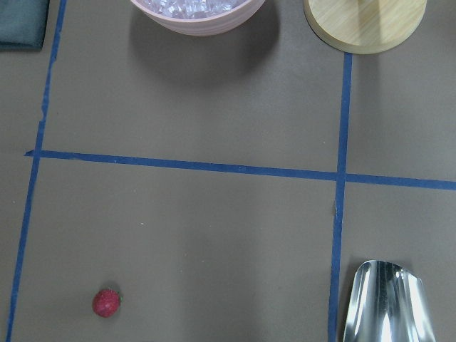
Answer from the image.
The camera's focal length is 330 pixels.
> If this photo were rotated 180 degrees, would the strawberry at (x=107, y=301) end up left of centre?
No
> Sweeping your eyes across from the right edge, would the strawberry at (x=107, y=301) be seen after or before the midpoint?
After
